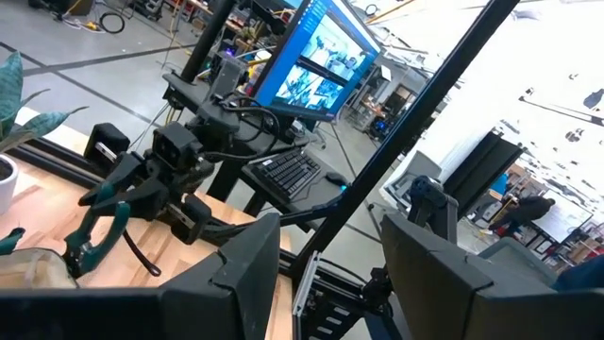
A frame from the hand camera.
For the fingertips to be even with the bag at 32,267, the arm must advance 18.5 centimetres.
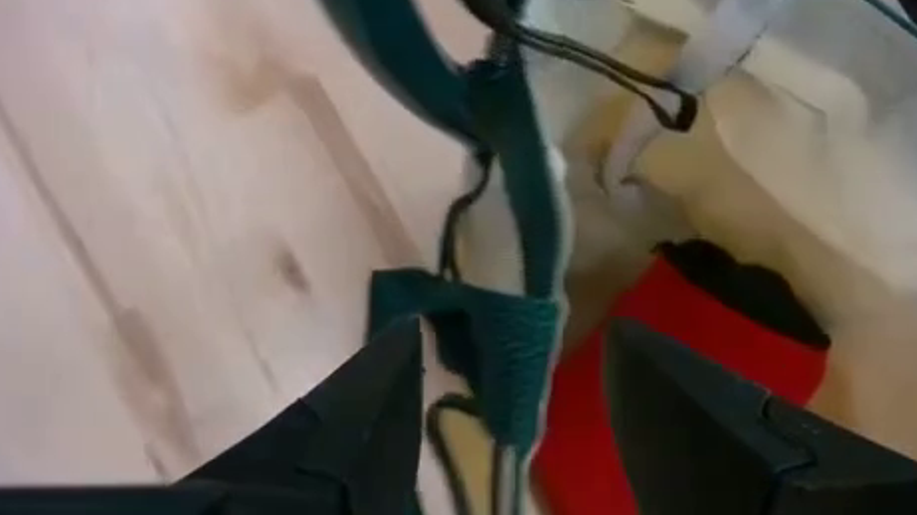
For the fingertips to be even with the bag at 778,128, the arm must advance 6.2 centimetres.
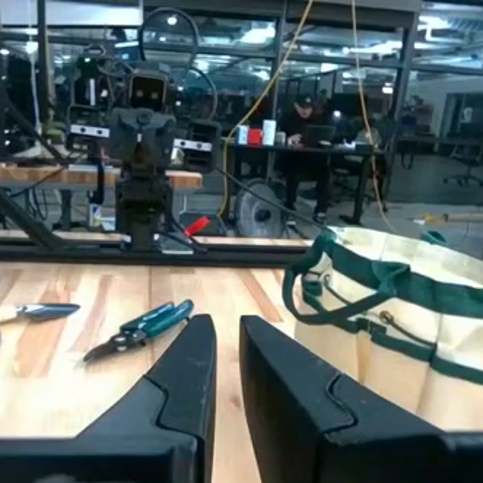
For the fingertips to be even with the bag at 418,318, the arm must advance 17.7 centimetres.
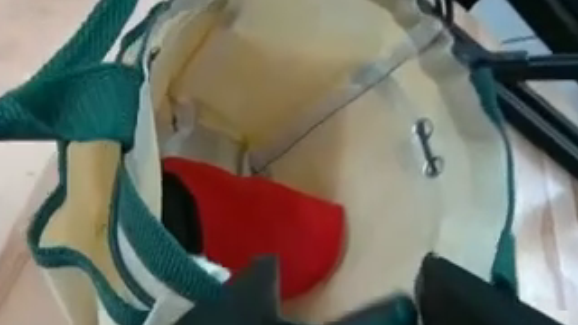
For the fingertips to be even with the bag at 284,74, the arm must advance 19.6 centimetres.
